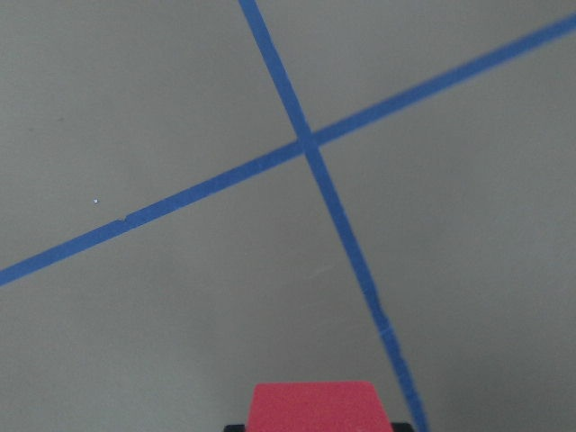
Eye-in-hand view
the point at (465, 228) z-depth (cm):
28.4
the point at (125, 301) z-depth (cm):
28.7
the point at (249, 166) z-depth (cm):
28.1
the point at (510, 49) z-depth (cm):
27.7
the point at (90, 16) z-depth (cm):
27.3
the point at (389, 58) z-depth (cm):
27.6
